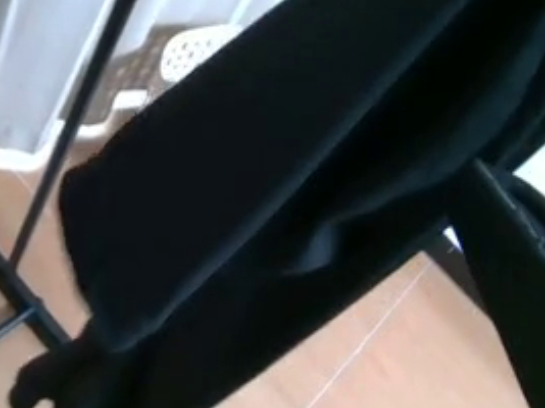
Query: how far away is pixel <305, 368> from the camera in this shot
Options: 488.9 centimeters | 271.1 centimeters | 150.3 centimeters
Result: 150.3 centimeters
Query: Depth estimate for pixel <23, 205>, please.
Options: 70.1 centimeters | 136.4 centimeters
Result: 136.4 centimeters
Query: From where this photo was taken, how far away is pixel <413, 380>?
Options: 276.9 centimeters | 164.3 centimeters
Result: 164.3 centimeters
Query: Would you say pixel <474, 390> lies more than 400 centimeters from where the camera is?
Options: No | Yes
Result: No
